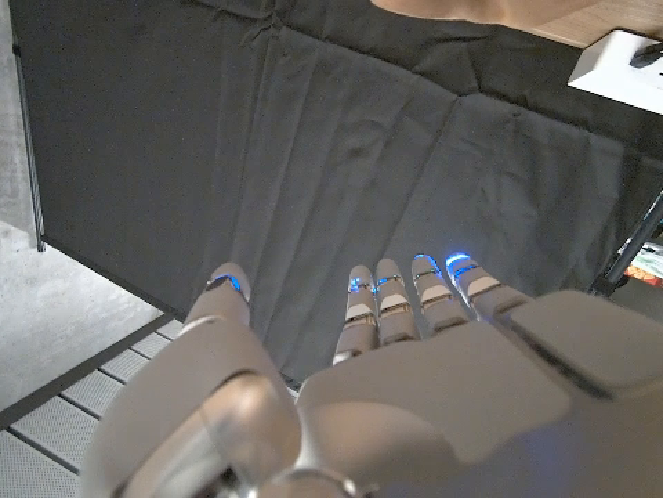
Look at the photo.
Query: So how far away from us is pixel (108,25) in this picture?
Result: around 75.3 cm
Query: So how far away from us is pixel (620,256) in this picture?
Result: around 60.2 cm
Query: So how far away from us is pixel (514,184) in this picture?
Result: around 60.9 cm
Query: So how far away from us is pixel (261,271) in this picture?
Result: around 82.0 cm
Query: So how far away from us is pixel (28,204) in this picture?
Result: around 101.5 cm
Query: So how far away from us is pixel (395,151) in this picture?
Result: around 65.2 cm
